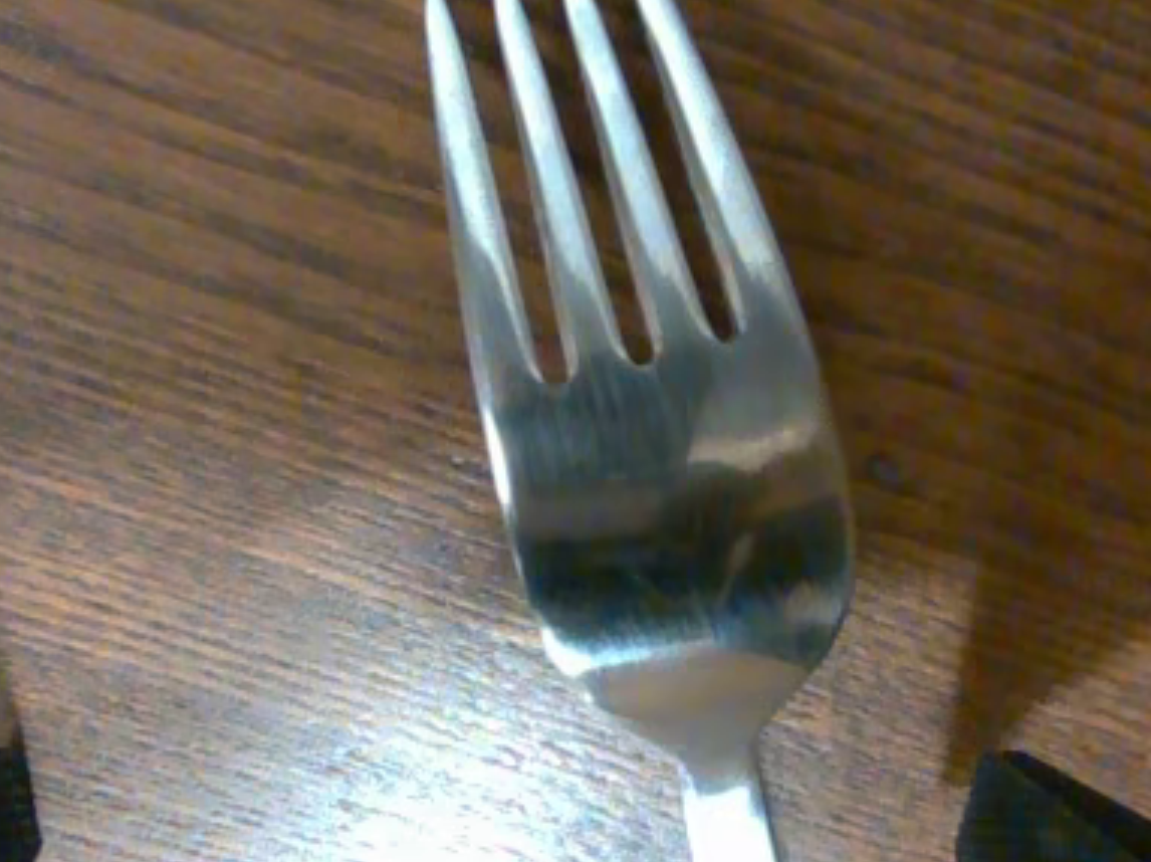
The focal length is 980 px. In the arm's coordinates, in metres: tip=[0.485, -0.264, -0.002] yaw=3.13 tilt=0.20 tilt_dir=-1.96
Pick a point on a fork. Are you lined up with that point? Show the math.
Fork: at (670, 483)
Spot straight below the gripper: (480, 775)
Offset right in the image ≈ 0.013 m
Offset up in the image ≈ 0.035 m
Image right, in the arm's axes = (cos(yaw), sin(yaw)) = (cos(3.13), sin(3.13)) = (-1.000, 0.012)
Image up, in the arm's axes = (-sin(yaw), cos(yaw)) = (-0.012, -1.000)
Move = offset right · image right + offset up · image up = 0.013 · (-1.000, 0.012) + 0.035 · (-0.012, -1.000) = (-0.013, -0.035) m
Target = tip + move = (0.485, -0.264) + (-0.013, -0.035) = (0.472, -0.299) m
Length of the move = √((-0.013)² + (-0.035)²) = 0.037 m
Lined up (within 0.02 m)? 0.037 ≥ 0.02, so no
